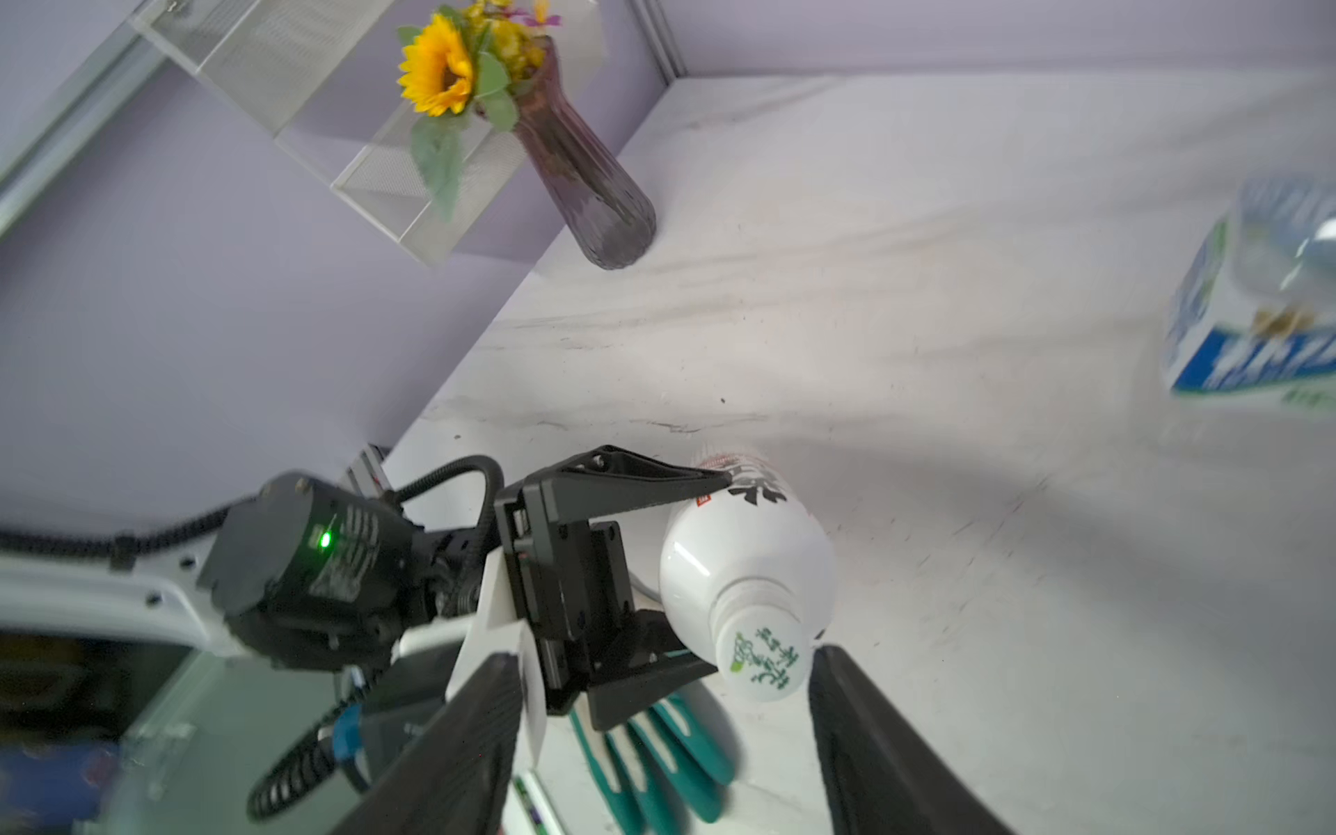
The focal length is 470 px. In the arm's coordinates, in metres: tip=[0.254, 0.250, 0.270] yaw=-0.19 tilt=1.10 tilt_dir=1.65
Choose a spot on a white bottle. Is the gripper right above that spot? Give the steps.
White bottle: at (749, 552)
Going straight down, the gripper lands at: (857, 716)
Error right in the image ≈ -0.003 m
Error up in the image ≈ 0.044 m
Image right, in the arm's axes = (cos(yaw), sin(yaw)) = (cos(-0.19), sin(-0.19)) = (0.982, -0.189)
Image up, in the arm's axes = (-sin(yaw), cos(yaw)) = (0.189, 0.982)
Move = error right * image right + error up * image up = -0.003 * (0.982, -0.189) + 0.044 * (0.189, 0.982) = (0.005, 0.044) m
Goal = tip + move = (0.254, 0.250) + (0.005, 0.044) = (0.259, 0.294) m
Distance to move = sqrt(0.005^2 + 0.044^2) = 0.044 m
Lined up (within 0.02 m)? 0.044 >= 0.02, so no
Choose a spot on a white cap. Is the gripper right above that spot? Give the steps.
White cap: at (762, 645)
Going straight down, the gripper lands at: (857, 716)
Error right in the image ≈ 0.004 m
Error up in the image ≈ 0.012 m
Image right, in the arm's axes = (cos(yaw), sin(yaw)) = (cos(-0.19), sin(-0.19)) = (0.982, -0.189)
Image up, in the arm's axes = (-sin(yaw), cos(yaw)) = (0.189, 0.982)
Move = error right * image right + error up * image up = 0.004 * (0.982, -0.189) + 0.012 * (0.189, 0.982) = (0.006, 0.011) m
Goal = tip + move = (0.254, 0.250) + (0.006, 0.011) = (0.260, 0.261) m
Distance to move = sqrt(0.006^2 + 0.011^2) = 0.013 m
Lined up (within 0.02 m)? 0.013 < 0.02, so yes
